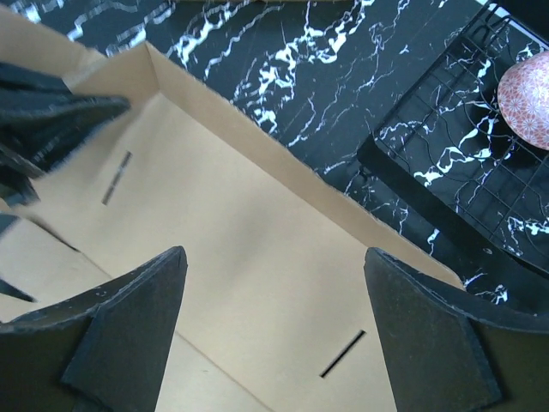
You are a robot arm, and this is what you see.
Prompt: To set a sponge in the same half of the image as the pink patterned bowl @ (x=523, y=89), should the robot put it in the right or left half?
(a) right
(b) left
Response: a

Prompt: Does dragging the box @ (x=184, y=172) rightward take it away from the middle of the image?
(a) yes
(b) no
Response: b

